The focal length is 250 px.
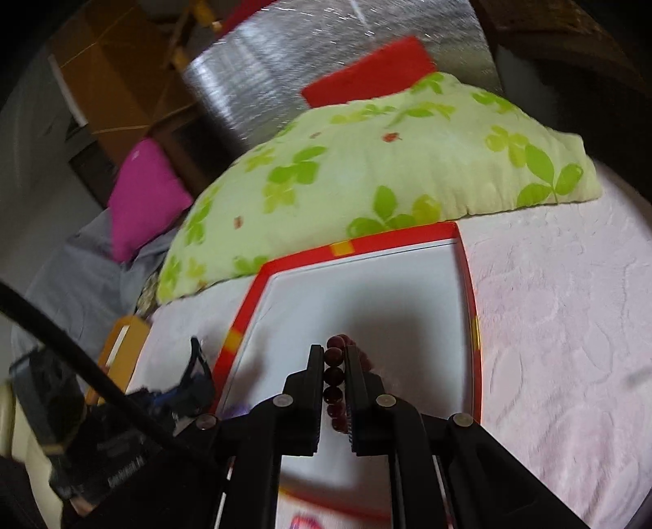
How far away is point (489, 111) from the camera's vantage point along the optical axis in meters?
0.244

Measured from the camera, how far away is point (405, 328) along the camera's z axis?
0.215 metres

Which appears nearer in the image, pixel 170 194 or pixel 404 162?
pixel 404 162

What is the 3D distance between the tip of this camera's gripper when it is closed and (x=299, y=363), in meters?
0.128

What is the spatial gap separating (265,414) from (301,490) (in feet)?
0.509

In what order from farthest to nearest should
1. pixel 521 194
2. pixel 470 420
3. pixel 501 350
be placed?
1. pixel 521 194
2. pixel 501 350
3. pixel 470 420

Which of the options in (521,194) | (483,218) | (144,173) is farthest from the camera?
(144,173)

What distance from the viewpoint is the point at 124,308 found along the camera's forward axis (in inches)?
23.52

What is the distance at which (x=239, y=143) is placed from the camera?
83.8 cm

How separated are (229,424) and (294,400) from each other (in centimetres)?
2.4

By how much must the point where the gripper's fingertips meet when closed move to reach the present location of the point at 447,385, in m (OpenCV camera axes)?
(0.089, 0.039, 0.038)

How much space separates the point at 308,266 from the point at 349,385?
25.5 centimetres

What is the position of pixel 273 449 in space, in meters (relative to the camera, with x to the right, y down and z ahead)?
(-0.016, 0.045, 0.058)

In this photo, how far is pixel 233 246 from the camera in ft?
1.234

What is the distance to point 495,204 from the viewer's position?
23.6 cm

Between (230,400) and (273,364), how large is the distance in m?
0.073

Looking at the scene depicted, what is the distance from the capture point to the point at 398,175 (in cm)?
25.8

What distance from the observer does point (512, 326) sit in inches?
6.72

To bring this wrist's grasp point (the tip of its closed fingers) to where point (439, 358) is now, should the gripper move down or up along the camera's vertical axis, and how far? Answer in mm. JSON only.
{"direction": "down", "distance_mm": 22}

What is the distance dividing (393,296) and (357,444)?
188 millimetres

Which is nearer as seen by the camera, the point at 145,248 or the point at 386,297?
the point at 386,297

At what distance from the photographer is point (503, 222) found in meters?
0.238

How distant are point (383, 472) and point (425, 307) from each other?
147mm

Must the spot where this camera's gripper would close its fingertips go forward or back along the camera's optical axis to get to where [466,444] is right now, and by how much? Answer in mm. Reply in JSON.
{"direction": "back", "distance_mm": 76}

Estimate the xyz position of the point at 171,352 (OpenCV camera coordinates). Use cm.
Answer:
(-30.0, 12.4, 39.3)

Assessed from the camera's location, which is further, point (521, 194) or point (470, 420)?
point (521, 194)

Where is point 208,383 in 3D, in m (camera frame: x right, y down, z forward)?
(-0.092, 0.073, 0.163)
